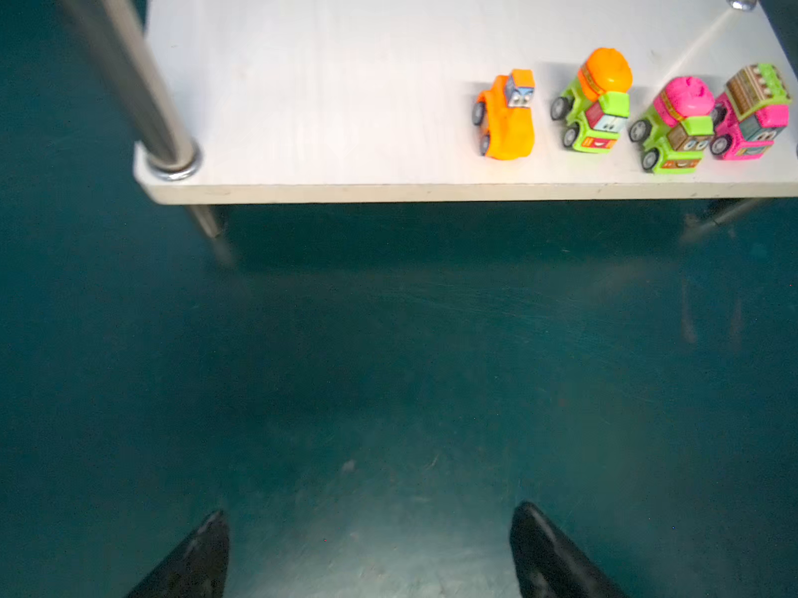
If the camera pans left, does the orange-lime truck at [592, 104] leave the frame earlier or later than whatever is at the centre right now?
earlier
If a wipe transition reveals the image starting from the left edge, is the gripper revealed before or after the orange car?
before
